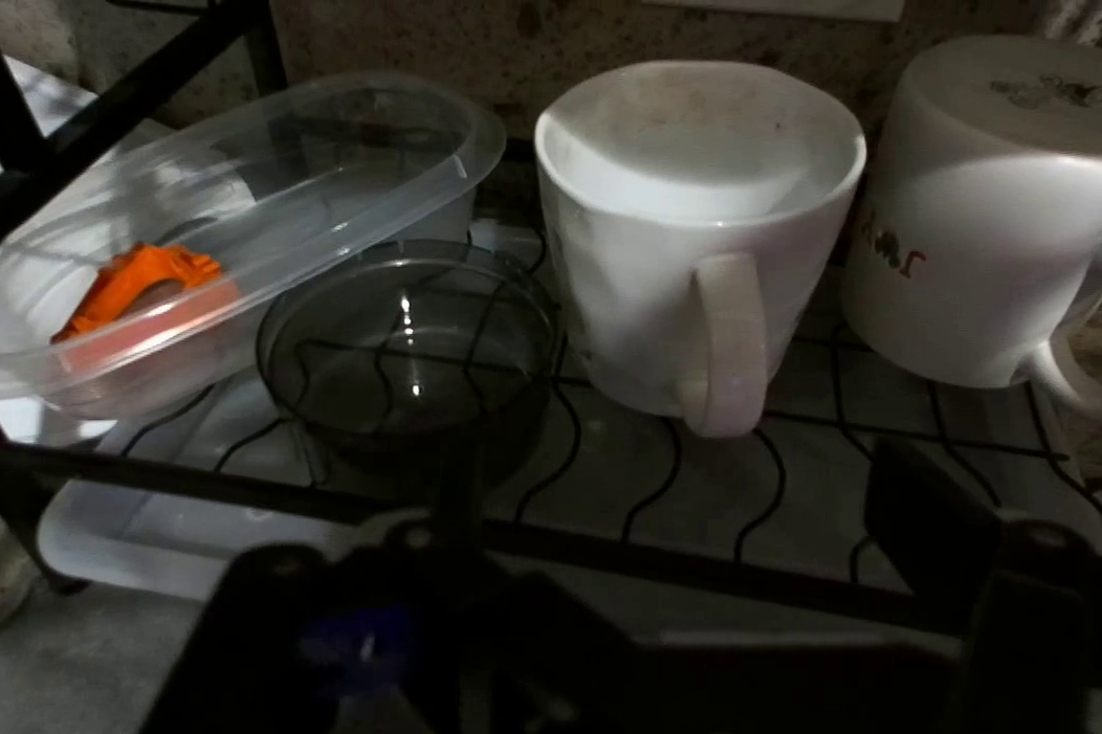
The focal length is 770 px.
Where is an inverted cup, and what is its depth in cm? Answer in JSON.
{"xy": [1005, 230], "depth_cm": 25.3}
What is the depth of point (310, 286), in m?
0.289
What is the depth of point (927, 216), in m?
0.268
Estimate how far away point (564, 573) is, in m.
0.242
